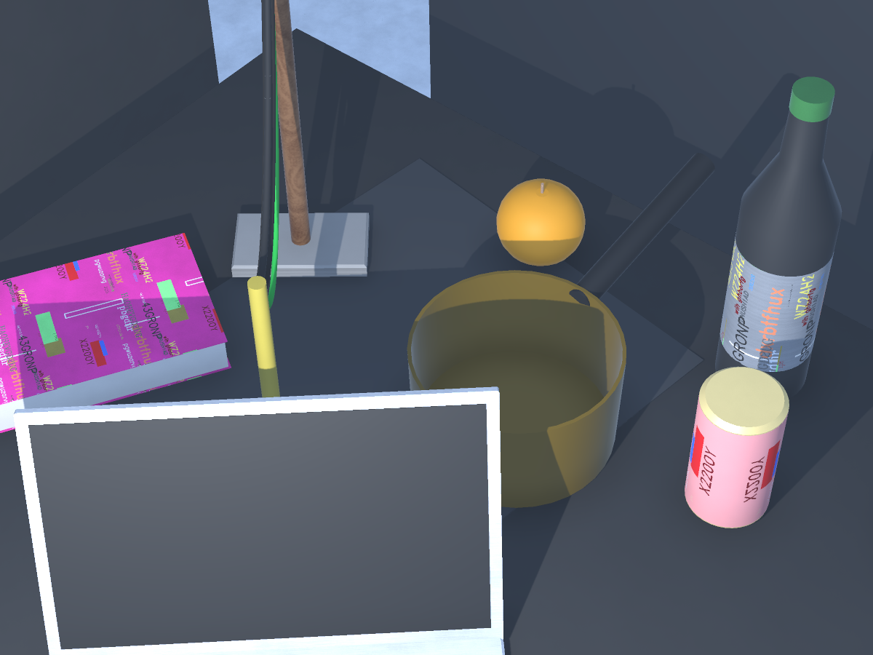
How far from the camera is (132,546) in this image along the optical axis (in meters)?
1.222

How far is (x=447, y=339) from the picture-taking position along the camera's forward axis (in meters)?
1.428

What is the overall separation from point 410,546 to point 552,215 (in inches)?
14.92

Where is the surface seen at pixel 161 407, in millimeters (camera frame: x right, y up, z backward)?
(-186, -54, -1179)

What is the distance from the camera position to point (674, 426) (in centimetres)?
141.7

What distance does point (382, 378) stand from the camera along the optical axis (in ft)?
4.769

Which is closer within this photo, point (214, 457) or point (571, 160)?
point (214, 457)

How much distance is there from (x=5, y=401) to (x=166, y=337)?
14.1 cm

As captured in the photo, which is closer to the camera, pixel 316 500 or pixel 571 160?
pixel 316 500

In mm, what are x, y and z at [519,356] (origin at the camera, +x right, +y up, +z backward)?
(70, -24, -1463)

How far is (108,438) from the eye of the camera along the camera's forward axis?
1186 millimetres

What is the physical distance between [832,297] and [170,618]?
874 mm

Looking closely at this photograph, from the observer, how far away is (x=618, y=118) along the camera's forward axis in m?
1.883

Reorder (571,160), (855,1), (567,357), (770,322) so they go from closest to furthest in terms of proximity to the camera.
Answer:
(770,322) → (567,357) → (855,1) → (571,160)

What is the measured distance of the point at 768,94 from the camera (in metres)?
1.717

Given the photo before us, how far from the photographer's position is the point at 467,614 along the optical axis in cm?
125.8

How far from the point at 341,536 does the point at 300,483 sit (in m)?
0.052
